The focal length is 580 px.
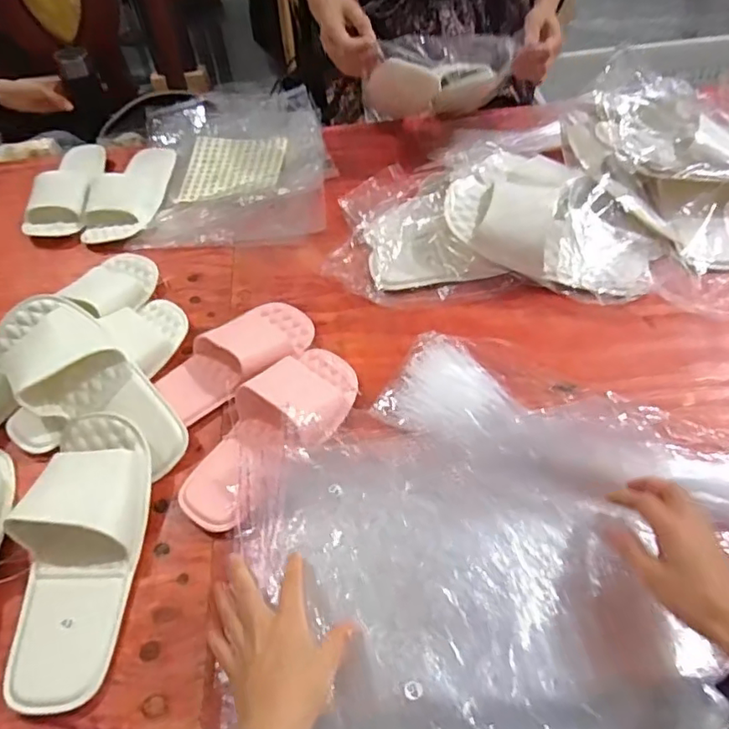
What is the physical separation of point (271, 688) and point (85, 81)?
1089 mm

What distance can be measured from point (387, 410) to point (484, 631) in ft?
0.77

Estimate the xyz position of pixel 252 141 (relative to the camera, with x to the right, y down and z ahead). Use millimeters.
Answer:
(-193, -385, 998)

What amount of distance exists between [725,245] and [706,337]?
6.02 inches

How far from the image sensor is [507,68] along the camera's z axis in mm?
875

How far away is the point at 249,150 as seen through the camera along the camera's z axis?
98.3 cm

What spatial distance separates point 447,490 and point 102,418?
0.36m

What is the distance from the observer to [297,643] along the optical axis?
1.437 feet

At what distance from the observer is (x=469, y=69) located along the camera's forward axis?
2.901 feet

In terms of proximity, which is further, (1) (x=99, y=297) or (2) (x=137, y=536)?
(1) (x=99, y=297)

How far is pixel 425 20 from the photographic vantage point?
1032mm

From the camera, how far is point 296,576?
0.50 metres

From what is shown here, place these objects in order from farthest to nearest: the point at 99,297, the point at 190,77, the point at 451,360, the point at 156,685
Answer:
the point at 190,77
the point at 99,297
the point at 451,360
the point at 156,685

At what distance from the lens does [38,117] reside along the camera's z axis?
109.3 centimetres

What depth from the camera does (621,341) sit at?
692mm

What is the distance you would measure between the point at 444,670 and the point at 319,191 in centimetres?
67.2

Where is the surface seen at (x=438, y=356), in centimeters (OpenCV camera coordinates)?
(8.6, -0.9, 67.4)

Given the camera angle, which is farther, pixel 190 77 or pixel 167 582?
pixel 190 77

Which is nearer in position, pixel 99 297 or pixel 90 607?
pixel 90 607

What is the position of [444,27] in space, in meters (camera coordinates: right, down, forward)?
(0.143, -0.603, 1.035)

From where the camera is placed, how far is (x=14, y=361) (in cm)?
65.6

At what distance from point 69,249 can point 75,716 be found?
62.9 cm

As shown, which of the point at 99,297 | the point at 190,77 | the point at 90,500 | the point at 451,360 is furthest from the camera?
the point at 190,77
